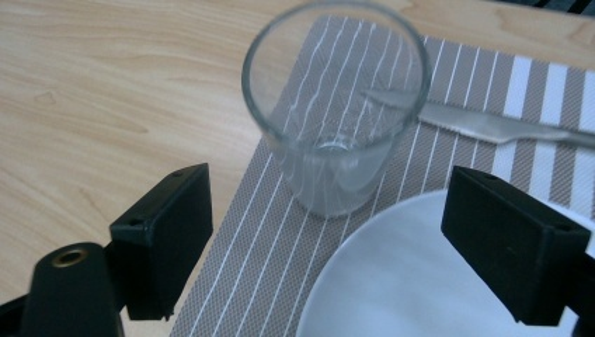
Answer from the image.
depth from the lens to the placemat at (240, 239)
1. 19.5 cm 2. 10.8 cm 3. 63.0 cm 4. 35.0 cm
1. 19.5 cm

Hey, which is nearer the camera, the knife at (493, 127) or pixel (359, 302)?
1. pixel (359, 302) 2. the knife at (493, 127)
1. pixel (359, 302)

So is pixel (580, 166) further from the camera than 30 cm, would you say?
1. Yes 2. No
2. No

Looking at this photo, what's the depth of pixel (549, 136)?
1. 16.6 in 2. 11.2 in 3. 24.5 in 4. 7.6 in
4. 7.6 in

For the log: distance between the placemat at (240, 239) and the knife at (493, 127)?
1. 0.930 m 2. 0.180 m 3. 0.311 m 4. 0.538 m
2. 0.180 m

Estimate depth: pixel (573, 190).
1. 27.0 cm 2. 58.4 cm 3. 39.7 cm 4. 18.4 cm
4. 18.4 cm

